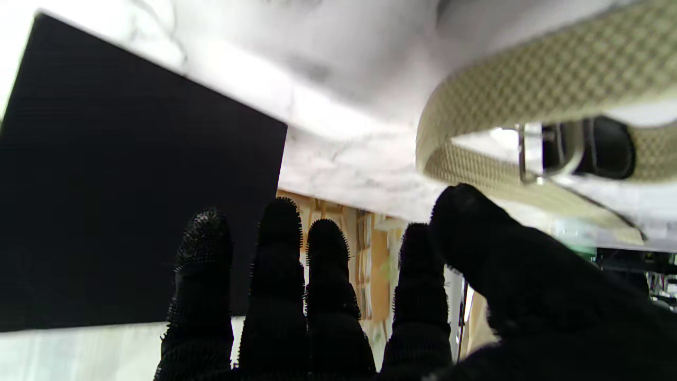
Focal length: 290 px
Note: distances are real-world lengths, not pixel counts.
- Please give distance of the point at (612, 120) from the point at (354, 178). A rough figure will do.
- Approximately 10 inches.
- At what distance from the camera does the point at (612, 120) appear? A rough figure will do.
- It's about 6 inches away.
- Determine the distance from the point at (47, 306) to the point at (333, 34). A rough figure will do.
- Looks like 7 inches.
